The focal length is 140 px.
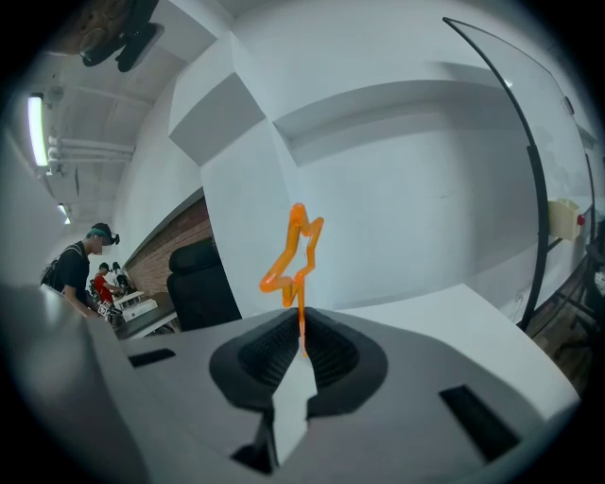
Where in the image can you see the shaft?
(301, 317)

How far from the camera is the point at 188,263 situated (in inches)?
27.14

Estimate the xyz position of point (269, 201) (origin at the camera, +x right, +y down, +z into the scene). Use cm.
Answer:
(-10.8, -12.7, 46.1)

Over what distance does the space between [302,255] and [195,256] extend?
66.1cm

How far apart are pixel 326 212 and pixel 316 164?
8.35 inches

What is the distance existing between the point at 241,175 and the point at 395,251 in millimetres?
673

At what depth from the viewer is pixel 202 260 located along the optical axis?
70.5 cm

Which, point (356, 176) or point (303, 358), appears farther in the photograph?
point (356, 176)

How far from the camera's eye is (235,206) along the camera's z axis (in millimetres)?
511

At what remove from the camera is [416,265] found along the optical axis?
0.50m

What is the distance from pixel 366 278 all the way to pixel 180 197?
1139 millimetres

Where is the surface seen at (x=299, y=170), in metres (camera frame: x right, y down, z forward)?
(-0.013, -0.303, 0.589)

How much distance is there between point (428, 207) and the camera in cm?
44.9

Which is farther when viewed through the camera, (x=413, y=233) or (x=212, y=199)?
(x=212, y=199)

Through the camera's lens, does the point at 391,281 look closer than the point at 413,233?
No

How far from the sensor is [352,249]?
576mm

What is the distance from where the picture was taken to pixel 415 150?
425 mm

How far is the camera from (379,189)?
19.81 inches
